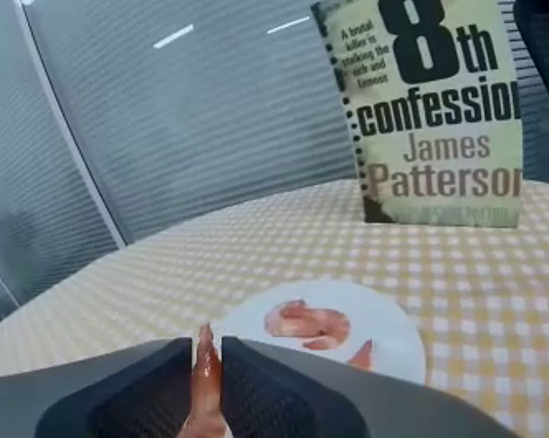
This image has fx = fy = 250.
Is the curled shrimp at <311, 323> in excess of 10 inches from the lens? No
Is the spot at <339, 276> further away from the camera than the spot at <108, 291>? No
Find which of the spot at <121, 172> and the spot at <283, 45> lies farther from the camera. It would be the spot at <121, 172>.
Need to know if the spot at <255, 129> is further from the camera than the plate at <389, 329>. Yes
